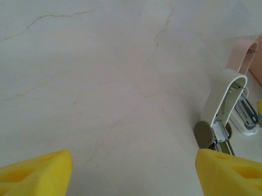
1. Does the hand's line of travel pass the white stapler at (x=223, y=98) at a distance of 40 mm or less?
no
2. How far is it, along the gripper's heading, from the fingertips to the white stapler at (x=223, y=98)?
5.9 cm forward.
